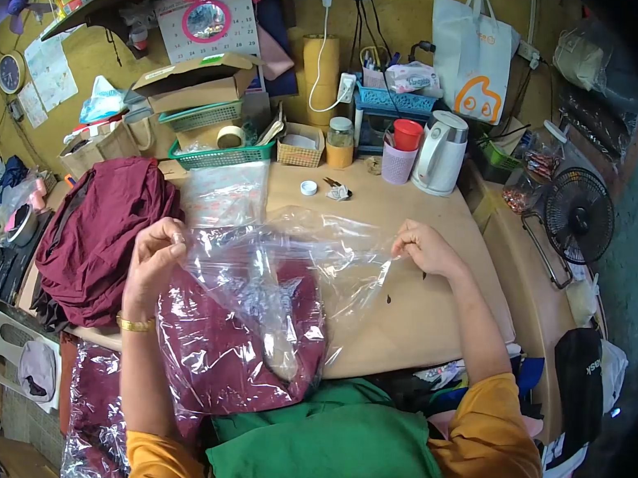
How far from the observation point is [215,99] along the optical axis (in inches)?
20.62

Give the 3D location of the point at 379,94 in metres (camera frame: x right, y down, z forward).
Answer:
(0.179, -0.399, 0.601)

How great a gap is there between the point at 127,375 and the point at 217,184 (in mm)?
542

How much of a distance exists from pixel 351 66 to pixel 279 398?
0.80 metres

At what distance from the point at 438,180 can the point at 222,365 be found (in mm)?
669

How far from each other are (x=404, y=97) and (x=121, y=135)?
831 millimetres

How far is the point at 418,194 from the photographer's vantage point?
656 mm

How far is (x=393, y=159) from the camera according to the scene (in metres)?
0.62

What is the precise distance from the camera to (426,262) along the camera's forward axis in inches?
14.43

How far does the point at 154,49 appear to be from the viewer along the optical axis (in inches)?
19.71

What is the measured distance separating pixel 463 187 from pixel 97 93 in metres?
1.43

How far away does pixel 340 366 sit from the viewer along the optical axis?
0.41m

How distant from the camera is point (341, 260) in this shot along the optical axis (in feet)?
1.43

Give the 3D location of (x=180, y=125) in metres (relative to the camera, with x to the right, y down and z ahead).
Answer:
(-0.375, -0.324, 0.573)

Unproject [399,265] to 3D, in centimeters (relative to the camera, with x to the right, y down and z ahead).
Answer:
(17.0, 5.4, 50.7)

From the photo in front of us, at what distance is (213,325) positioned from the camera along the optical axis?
40.3 cm

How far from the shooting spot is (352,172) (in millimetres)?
710
